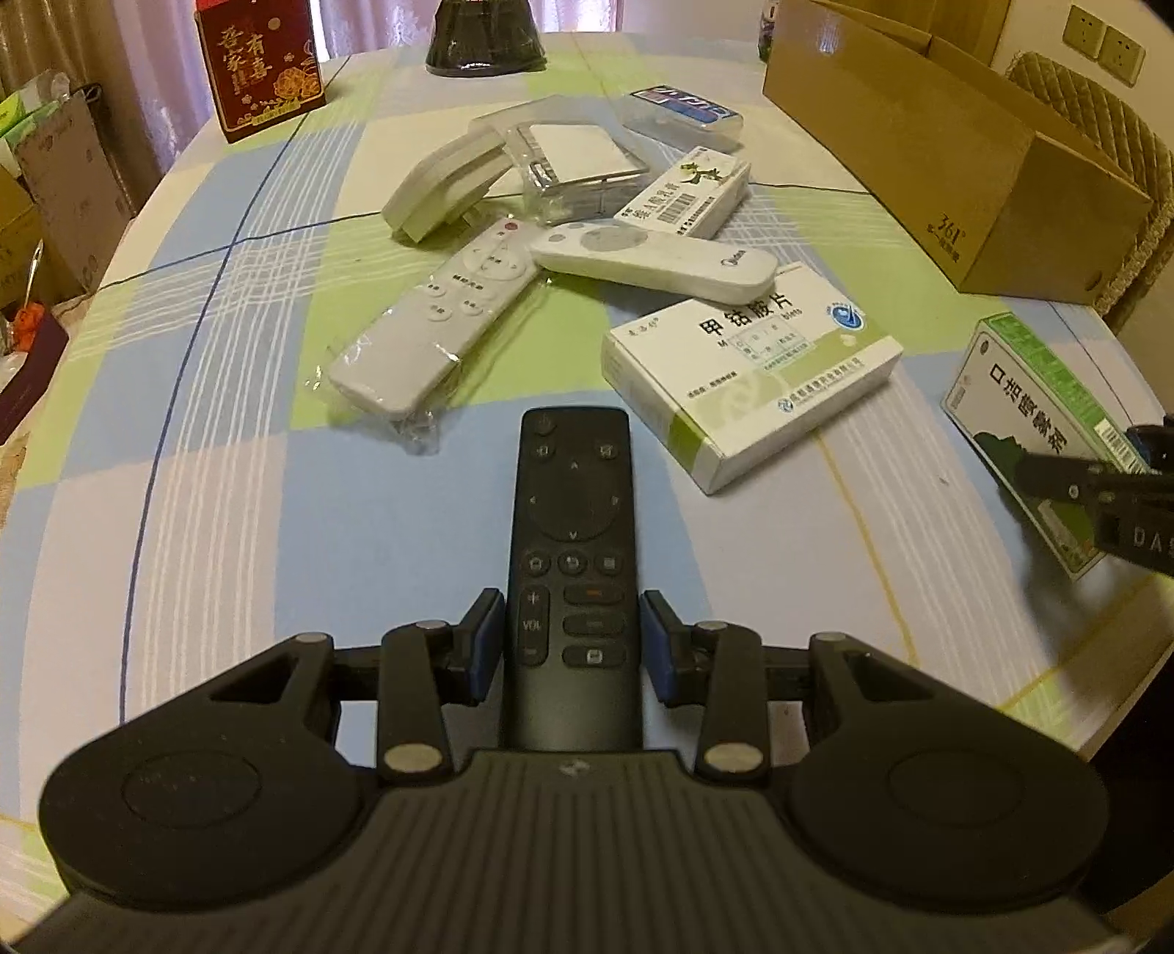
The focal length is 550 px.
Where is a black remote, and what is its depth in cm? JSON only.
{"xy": [572, 643], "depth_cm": 14.3}
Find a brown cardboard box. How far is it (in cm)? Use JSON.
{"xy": [1004, 197], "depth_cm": 21.8}
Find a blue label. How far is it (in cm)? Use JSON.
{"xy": [670, 97], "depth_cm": 34.9}
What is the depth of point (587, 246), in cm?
23.5
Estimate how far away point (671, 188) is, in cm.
27.4
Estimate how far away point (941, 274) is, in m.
0.295
